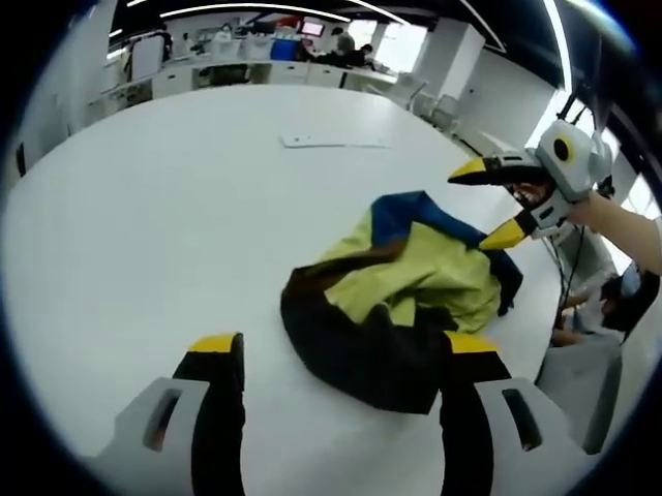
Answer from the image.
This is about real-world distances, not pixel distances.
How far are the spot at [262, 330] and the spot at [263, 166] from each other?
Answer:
~25.1cm
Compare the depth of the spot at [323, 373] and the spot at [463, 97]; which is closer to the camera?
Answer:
the spot at [323, 373]
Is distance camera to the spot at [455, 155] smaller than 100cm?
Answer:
yes
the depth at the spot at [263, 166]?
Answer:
~31.9cm
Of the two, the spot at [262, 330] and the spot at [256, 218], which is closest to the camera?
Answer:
the spot at [262, 330]
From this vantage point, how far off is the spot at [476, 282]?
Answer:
~18.5cm
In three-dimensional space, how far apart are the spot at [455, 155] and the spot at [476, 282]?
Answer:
~64.2cm
